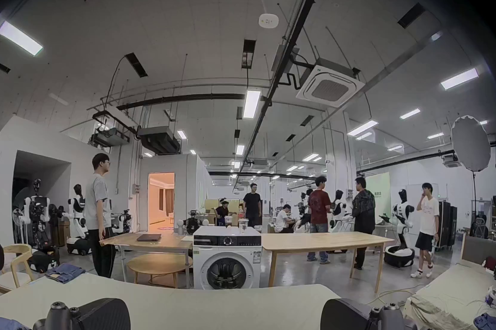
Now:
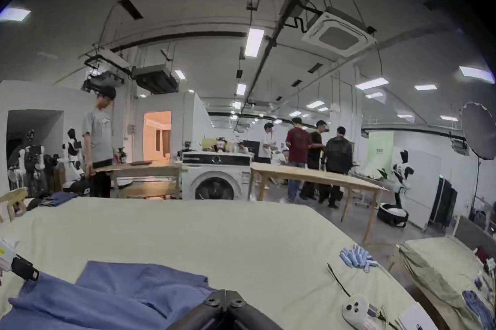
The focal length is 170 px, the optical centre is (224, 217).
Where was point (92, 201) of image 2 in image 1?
[100, 282]
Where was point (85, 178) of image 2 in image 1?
[89, 237]
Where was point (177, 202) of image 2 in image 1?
[190, 293]
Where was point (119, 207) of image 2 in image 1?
[130, 298]
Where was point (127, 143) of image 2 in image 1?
[132, 203]
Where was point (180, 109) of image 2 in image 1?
[183, 170]
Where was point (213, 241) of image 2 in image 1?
out of view
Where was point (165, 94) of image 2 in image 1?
[168, 156]
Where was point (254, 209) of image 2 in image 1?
[271, 300]
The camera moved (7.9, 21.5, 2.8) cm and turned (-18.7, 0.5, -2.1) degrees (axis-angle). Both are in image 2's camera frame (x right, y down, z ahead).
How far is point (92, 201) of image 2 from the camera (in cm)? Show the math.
Same point in image 1: (100, 282)
Lens distortion: too large to triangulate
Depth ≈ 92.8 cm
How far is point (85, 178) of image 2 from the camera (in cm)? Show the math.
Same point in image 1: (89, 237)
Lens distortion: too large to triangulate
Depth ≈ 292.6 cm
